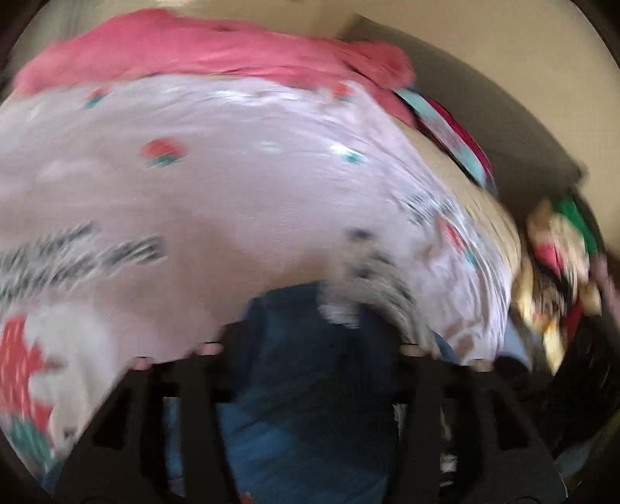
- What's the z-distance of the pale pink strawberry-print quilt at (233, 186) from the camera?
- approximately 0.243 m
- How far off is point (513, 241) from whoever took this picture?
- approximately 0.626 m
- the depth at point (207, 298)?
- approximately 0.161 m
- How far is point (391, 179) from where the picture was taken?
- approximately 0.407 m
